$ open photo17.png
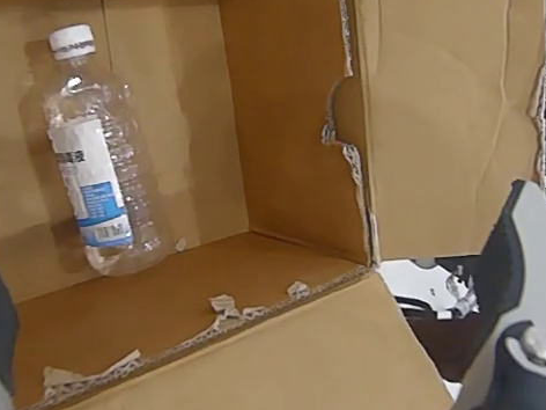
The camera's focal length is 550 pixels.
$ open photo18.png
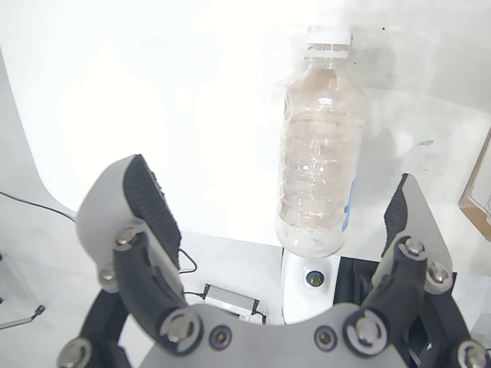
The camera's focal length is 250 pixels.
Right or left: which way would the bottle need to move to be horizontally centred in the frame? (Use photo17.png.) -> right
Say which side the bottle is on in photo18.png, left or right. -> right
